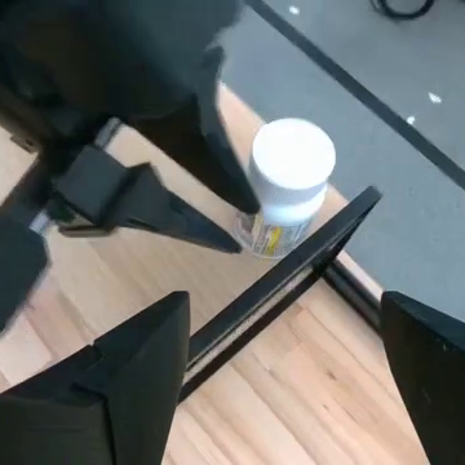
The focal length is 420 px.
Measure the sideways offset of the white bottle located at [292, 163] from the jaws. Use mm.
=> 11 right
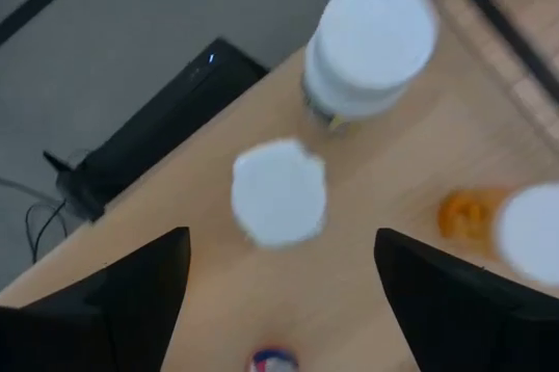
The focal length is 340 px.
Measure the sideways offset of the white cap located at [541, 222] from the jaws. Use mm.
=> 114 right
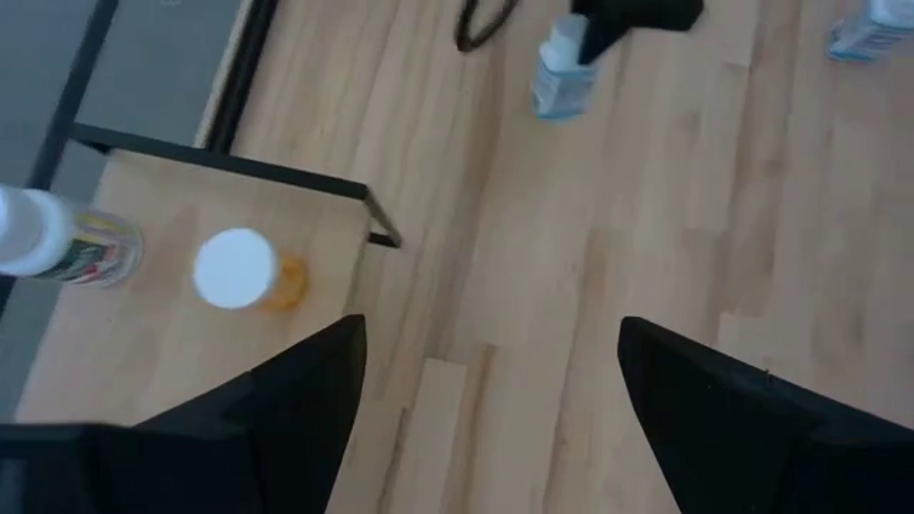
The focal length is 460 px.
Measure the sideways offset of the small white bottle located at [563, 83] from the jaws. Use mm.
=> 78 right
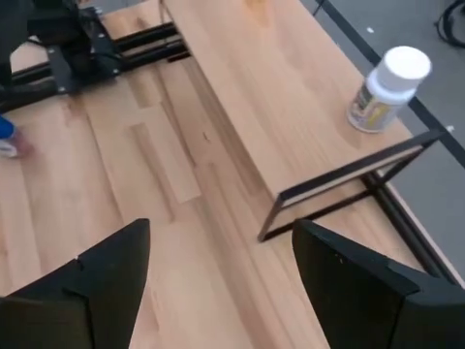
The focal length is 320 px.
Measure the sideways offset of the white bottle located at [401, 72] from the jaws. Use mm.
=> 193 right
